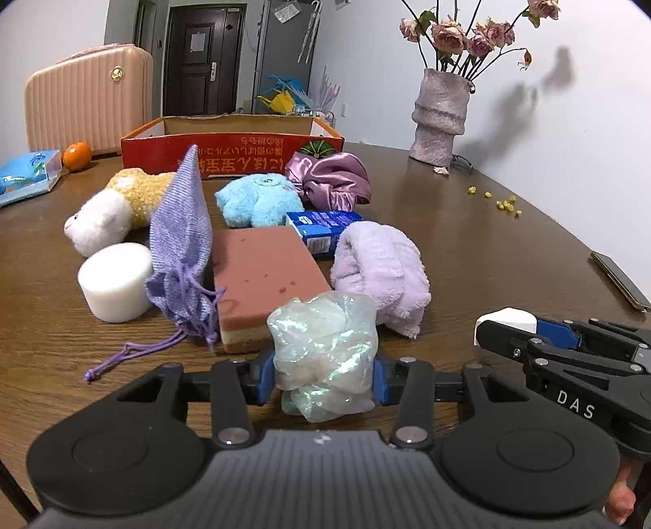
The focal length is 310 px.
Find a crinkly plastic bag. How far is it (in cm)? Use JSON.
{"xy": [323, 354], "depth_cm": 12.1}
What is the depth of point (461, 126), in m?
0.628
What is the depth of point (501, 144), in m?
0.687
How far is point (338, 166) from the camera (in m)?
0.320
